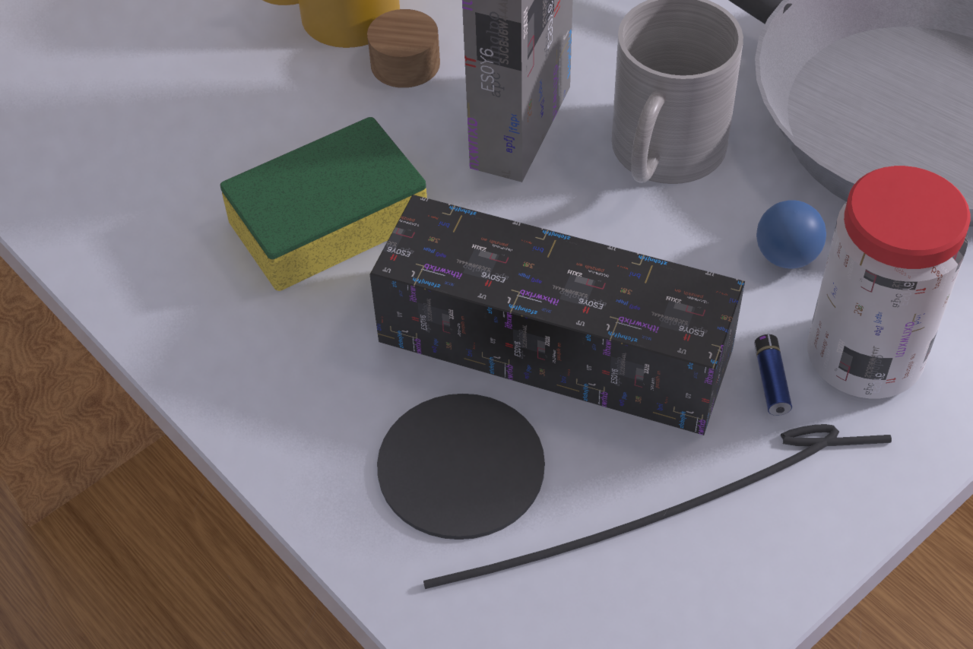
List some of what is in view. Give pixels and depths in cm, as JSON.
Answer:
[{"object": "cylinder", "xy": [404, 48], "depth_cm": 103.6}, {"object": "jar", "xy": [888, 280], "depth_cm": 79.3}]

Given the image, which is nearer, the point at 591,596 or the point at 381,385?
the point at 591,596

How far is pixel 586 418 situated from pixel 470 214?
0.456ft

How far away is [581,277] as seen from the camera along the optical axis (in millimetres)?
859

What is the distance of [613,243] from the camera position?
96.1cm

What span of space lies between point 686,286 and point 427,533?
0.20 metres

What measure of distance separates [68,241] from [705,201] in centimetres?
41.8

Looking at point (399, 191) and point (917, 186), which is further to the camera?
point (399, 191)

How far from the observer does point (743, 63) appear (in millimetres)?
1061

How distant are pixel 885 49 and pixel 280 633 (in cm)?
98.5

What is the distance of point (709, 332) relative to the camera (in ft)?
2.73

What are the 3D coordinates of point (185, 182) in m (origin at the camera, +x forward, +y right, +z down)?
(1.003, -0.202, -0.096)

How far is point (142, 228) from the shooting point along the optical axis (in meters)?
0.98

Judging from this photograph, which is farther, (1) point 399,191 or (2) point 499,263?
(1) point 399,191

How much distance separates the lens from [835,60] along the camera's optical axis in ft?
3.46

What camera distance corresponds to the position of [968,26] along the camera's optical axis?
1.06 m

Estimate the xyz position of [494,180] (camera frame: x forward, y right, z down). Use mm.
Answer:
(997, 5, -96)

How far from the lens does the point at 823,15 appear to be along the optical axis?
1055mm
